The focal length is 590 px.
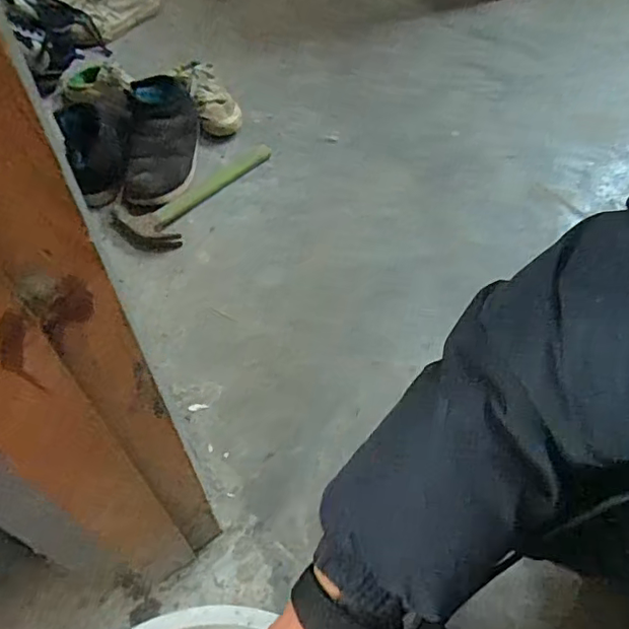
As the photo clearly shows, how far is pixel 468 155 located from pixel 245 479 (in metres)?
0.760

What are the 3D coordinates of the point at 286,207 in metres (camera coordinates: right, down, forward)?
(-0.048, -0.186, 1.016)

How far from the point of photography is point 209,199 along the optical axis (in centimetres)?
101.8

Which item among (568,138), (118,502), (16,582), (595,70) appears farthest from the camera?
(595,70)

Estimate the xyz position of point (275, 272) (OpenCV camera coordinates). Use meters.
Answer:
(-0.063, -0.068, 0.940)

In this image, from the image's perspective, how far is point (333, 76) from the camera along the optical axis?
1205mm

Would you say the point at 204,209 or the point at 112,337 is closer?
the point at 112,337

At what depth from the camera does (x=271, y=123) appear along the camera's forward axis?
1.169m

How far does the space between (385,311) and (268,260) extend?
20.7 centimetres

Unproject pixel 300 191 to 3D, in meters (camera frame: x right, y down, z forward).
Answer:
(-0.025, -0.221, 1.049)

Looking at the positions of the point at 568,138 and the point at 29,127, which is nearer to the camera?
the point at 29,127

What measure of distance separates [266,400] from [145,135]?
505 millimetres

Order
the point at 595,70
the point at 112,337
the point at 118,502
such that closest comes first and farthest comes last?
the point at 112,337 < the point at 118,502 < the point at 595,70

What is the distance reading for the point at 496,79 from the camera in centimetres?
129.0

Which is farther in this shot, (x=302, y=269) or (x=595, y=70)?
(x=595, y=70)

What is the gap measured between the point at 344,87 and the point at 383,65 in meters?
0.107

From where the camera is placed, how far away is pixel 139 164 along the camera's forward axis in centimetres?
96.9

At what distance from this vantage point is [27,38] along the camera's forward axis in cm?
101.9

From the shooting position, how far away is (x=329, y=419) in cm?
79.1

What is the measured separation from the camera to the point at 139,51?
52.36 inches

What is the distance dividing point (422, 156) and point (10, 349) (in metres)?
0.988

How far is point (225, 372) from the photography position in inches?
32.72

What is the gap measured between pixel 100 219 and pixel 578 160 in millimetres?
906
